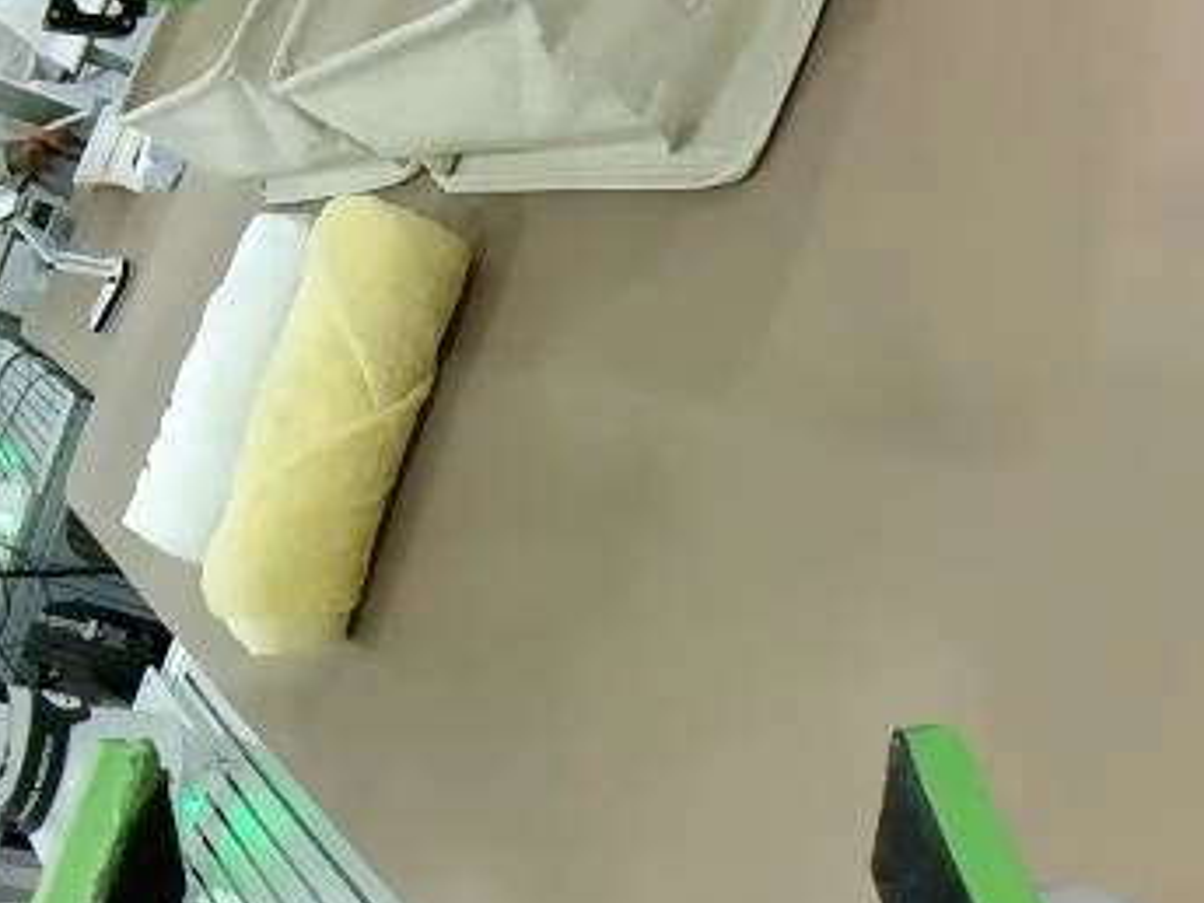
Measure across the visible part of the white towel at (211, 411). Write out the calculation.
True size ≈ 20.4 cm
Opposite edges: (159, 547), (287, 214)
Apparent size = √((287 − 159)² + (547 − 214)²) = 357 px
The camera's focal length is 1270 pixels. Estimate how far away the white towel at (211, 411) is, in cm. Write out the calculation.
Distance from the camera = focal length × true size ÷ apparent size = 1270 × 20.4 ÷ 357 = 72.6 cm
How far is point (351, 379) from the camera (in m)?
0.591
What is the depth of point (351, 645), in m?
0.607
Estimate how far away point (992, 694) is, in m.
0.321
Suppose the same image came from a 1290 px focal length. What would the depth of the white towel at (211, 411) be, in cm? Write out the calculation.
Distance from the camera = focal length × true size ÷ apparent size = 1290 × 20.4 ÷ 357 = 73.7 cm
